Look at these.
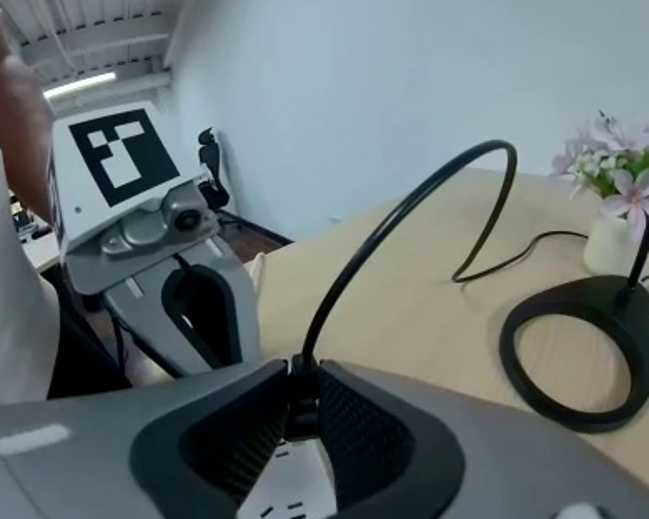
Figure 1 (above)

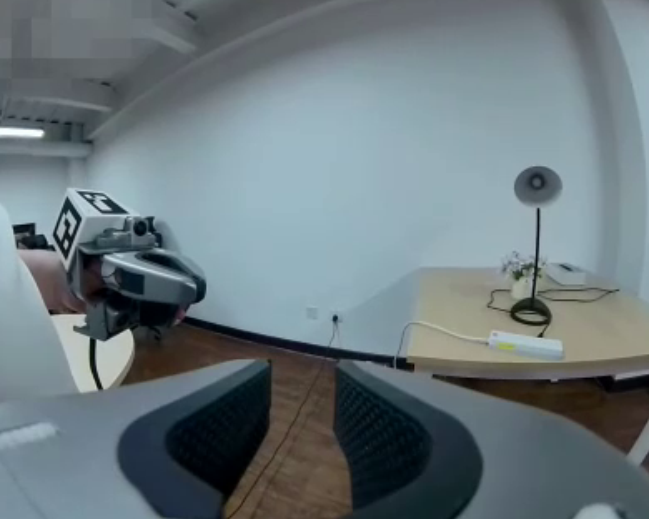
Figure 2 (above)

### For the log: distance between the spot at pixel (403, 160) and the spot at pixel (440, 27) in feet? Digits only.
3.0

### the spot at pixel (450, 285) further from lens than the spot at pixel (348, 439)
Yes

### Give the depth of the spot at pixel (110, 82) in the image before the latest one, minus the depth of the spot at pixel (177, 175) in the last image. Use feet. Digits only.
2.3

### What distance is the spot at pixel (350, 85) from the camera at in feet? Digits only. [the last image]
4.7

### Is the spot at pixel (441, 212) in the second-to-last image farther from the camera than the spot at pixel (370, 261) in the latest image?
No

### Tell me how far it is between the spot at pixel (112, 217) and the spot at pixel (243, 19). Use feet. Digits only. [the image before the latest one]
7.0

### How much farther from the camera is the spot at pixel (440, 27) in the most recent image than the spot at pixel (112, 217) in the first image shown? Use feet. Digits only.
3.3

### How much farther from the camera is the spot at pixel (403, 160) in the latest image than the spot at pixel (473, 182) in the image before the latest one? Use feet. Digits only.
2.6

